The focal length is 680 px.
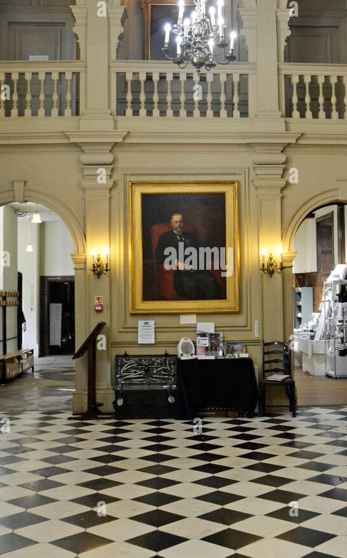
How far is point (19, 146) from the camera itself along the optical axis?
9.94 meters

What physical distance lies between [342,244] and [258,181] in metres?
7.17

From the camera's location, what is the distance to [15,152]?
997 centimetres

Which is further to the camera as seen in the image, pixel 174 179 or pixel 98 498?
pixel 174 179

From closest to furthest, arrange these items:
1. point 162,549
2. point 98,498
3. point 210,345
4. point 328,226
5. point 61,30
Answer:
point 162,549 < point 98,498 < point 210,345 < point 61,30 < point 328,226

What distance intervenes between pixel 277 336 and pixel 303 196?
2102mm

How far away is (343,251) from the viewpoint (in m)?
16.3

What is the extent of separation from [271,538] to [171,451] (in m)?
2.83

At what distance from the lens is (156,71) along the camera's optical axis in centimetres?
998

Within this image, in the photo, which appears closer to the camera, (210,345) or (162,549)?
(162,549)

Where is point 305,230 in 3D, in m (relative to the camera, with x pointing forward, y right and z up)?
(19.80, 3.89, 1.41)

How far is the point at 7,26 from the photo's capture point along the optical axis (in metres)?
11.5

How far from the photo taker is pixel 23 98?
10892mm

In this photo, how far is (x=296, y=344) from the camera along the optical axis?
51.5 feet

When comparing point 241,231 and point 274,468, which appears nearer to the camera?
point 274,468

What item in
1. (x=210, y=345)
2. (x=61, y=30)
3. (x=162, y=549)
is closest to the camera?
(x=162, y=549)

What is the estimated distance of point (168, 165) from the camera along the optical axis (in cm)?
991

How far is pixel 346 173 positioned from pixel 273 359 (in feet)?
9.75

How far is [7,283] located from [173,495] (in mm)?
11212

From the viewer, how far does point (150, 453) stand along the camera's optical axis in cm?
722

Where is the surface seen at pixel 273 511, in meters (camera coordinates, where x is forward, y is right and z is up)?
(5.10, 0.76, -1.77)

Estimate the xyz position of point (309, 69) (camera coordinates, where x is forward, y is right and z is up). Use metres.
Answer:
(10.08, 2.03, 3.12)

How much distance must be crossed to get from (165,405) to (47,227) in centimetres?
1273
